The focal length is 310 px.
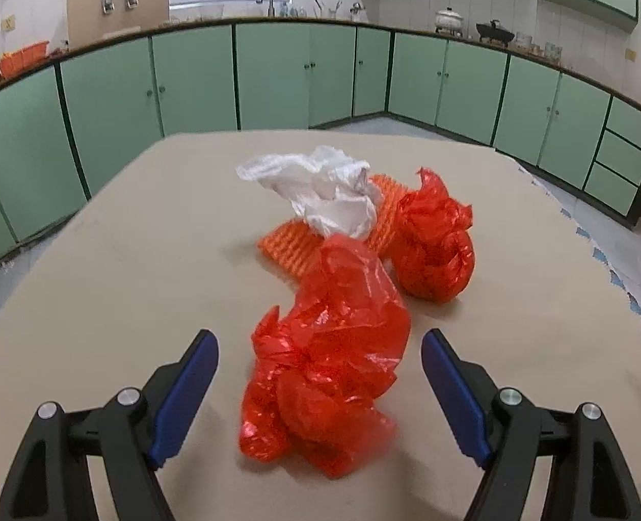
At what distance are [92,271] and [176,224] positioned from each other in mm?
87

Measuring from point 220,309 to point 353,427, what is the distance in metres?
0.115

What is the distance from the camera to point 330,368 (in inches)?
4.48

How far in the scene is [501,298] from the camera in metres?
0.196

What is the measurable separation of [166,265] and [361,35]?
2.224 meters

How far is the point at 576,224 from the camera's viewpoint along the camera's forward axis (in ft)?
0.875

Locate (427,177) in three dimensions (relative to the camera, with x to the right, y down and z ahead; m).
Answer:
(0.070, -0.054, 0.190)

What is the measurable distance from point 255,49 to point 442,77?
134.0 cm

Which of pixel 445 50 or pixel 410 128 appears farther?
pixel 410 128

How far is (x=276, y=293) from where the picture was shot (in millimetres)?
199

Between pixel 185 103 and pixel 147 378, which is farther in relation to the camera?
pixel 185 103

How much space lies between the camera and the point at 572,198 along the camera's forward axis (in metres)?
1.483

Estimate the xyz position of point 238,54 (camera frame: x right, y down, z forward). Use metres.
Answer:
(-0.421, -1.046, 1.304)

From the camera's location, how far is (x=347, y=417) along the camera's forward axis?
0.341ft

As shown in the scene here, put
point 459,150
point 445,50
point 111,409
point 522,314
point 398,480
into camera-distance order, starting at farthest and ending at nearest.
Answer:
point 445,50
point 459,150
point 522,314
point 398,480
point 111,409

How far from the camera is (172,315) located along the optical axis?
0.180 m

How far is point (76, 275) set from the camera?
7.91 inches

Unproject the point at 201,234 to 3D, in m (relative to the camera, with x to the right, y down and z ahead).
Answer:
(-0.099, -0.021, 0.245)

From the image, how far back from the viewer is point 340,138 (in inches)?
16.45

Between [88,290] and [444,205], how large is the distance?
0.256 meters

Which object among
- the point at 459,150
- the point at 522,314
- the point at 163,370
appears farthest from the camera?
the point at 459,150

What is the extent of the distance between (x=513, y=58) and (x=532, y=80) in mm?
190

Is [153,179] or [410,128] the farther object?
[410,128]
